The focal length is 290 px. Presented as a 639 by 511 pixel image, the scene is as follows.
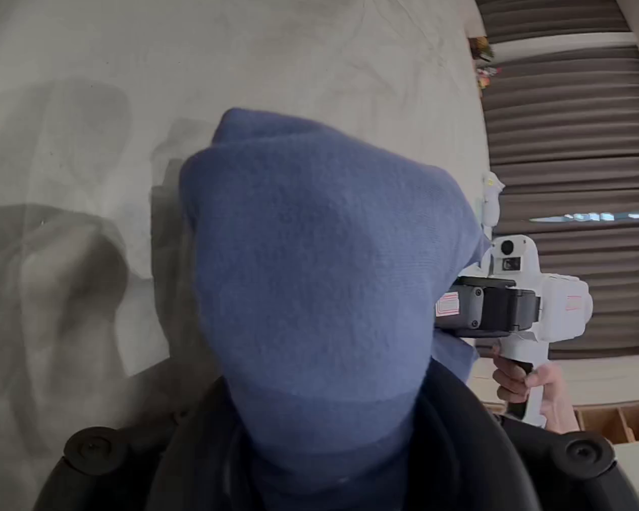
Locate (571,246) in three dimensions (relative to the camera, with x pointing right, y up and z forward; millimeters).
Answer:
(2479, 3, 2110)

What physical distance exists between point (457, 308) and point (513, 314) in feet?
0.17

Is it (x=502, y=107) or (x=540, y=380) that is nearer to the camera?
(x=540, y=380)

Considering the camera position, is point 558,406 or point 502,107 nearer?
point 558,406

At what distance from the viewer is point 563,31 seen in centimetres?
158.8

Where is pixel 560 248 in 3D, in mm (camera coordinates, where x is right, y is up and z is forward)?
(2379, -14, 2192)

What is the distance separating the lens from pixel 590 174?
1859 millimetres

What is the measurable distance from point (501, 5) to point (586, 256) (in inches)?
115.66

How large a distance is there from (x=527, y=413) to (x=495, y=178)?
545 millimetres

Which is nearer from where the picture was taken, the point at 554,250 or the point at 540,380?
the point at 540,380

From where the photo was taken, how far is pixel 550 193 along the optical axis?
2167mm

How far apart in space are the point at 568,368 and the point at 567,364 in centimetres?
6.4

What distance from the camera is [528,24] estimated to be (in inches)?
71.14

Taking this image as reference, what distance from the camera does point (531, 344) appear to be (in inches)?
9.81

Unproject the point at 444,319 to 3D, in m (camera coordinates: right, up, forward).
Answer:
(0.098, -0.053, 0.212)

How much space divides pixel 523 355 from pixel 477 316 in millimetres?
111

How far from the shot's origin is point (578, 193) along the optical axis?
198.2 cm

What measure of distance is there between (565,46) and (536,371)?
3.50 meters

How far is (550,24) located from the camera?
1647 millimetres

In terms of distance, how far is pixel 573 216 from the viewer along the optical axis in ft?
6.76

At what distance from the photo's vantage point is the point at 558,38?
1.63 meters
